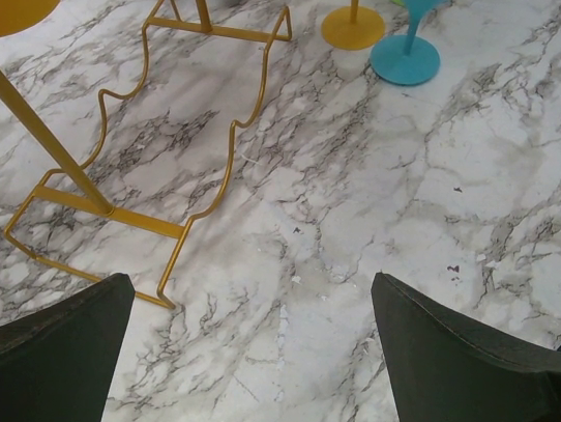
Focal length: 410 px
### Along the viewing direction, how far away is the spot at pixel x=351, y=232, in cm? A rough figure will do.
37 cm

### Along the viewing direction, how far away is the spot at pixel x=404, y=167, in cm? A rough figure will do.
39 cm

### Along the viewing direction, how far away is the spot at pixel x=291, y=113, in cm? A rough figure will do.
44 cm

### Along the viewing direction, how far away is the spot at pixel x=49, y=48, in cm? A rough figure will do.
53 cm

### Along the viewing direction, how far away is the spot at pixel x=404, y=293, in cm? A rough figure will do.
12 cm

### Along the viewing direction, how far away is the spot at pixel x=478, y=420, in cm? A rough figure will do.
7 cm

